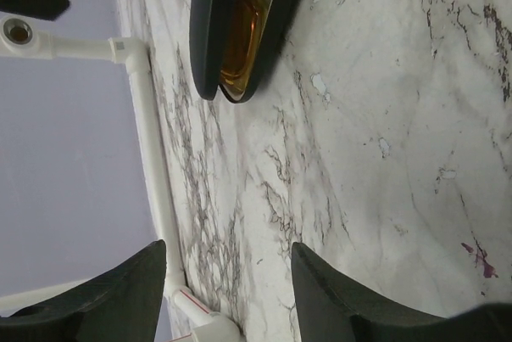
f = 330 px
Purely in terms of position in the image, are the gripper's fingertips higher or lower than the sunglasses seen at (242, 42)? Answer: lower
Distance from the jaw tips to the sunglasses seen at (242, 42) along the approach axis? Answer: about 11.2 centimetres
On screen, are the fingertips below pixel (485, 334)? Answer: no
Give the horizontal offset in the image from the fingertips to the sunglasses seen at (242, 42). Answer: 0.6 centimetres right
